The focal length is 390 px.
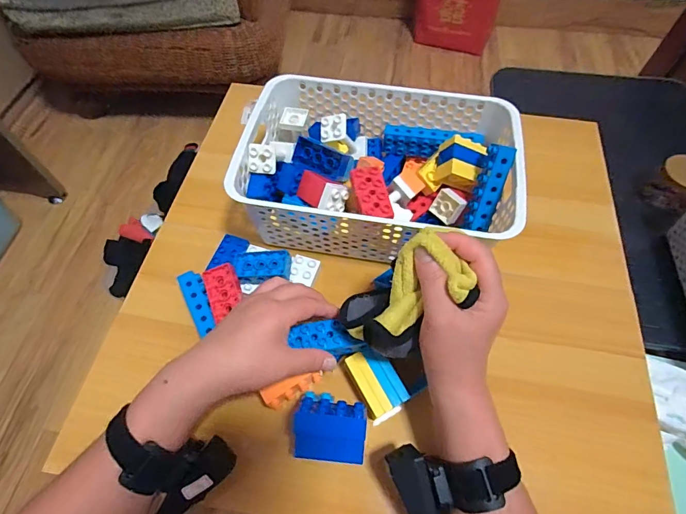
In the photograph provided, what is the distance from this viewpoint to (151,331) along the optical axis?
0.487 m

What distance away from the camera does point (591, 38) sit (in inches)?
63.48

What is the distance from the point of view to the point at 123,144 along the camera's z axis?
127.0cm

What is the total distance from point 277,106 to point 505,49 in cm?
144.0

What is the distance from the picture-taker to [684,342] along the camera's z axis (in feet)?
1.987

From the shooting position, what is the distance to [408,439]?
1.269 feet

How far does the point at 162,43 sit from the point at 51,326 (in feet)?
2.601

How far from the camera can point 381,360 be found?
394 millimetres

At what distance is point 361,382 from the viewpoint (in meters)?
0.388

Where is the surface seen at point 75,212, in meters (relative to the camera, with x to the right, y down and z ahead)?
(-0.789, -0.130, 1.151)

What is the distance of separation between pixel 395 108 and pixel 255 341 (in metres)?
0.347

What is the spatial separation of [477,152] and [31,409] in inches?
42.23

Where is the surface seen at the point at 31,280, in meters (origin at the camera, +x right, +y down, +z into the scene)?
(-0.824, 0.062, 1.032)

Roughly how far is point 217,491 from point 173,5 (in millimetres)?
1101

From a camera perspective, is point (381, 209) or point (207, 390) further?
point (381, 209)

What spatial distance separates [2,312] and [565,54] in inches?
84.16

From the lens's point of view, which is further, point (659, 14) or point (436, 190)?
point (659, 14)

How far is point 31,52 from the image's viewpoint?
1.105 m

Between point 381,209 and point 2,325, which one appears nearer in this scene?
point 381,209

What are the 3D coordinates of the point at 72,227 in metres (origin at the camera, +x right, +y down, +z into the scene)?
(-0.782, -0.086, 1.129)

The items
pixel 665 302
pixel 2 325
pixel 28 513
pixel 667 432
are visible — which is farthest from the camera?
pixel 2 325

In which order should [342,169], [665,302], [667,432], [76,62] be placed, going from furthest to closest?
[76,62], [665,302], [667,432], [342,169]

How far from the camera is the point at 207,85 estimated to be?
1188 millimetres
